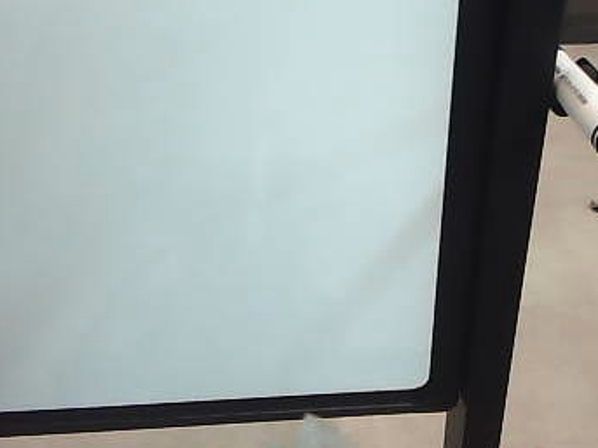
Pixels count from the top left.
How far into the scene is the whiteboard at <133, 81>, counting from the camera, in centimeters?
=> The camera is 30.6 cm from the whiteboard at <133, 81>.
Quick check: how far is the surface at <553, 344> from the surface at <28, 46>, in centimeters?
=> ~118.9 cm
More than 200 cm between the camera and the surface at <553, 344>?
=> Nope.
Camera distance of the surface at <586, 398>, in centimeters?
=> The surface at <586, 398> sits about 122.7 cm away.
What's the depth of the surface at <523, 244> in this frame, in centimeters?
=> Close to 33.3 cm.
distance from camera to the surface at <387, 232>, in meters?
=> That's 0.345 m.
